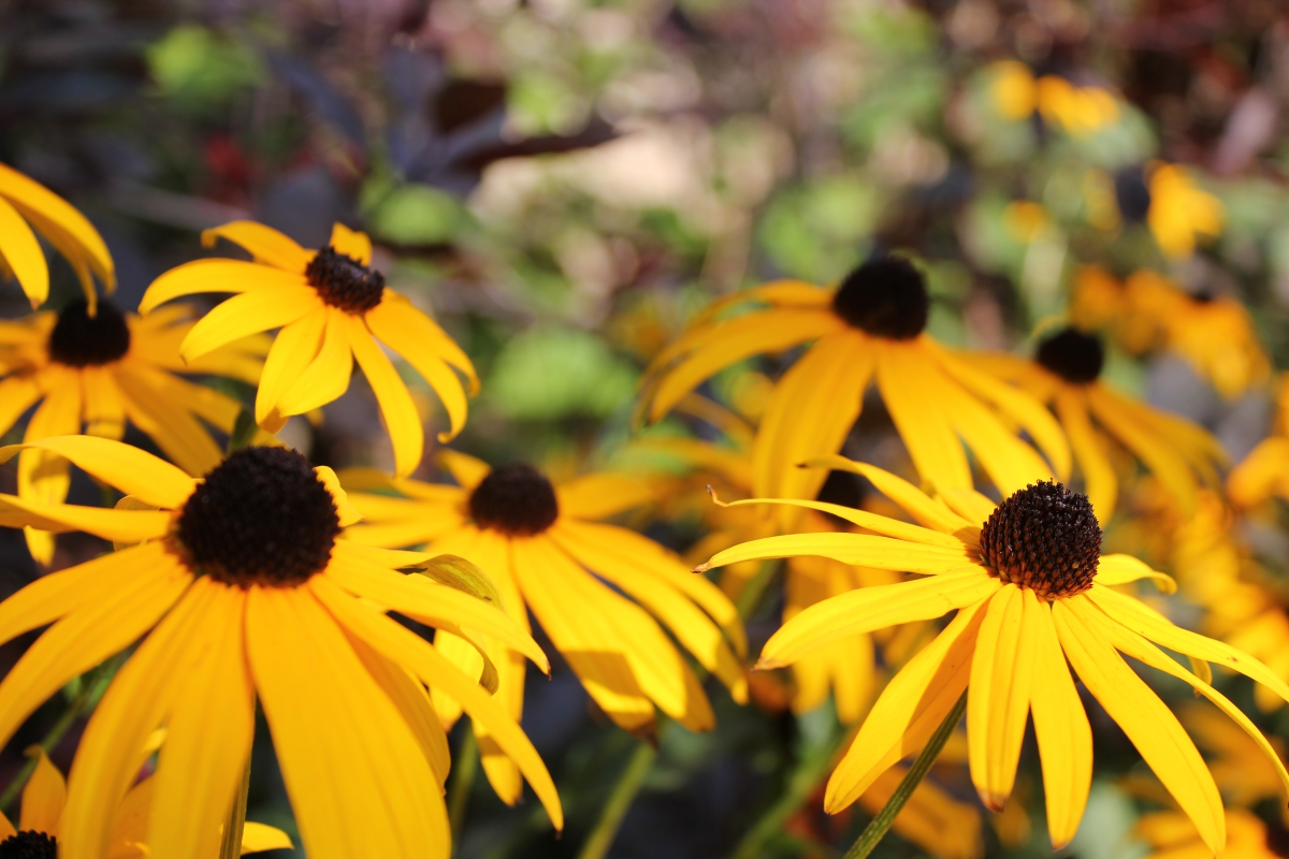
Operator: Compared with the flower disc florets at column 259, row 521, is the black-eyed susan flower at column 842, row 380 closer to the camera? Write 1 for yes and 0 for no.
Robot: 0
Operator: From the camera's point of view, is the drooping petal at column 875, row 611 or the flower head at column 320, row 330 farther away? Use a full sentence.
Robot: Between the drooping petal at column 875, row 611 and the flower head at column 320, row 330, the one that lies farther from the camera is the flower head.
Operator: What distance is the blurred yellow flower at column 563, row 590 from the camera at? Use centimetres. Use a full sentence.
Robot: The camera depth at the blurred yellow flower at column 563, row 590 is 22.2 centimeters.
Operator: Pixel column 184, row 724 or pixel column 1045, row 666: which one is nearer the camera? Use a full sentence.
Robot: When pixel column 184, row 724 and pixel column 1045, row 666 are compared by distance to the camera, the closer is pixel column 184, row 724.
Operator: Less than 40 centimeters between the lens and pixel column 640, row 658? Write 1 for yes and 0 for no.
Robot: 1
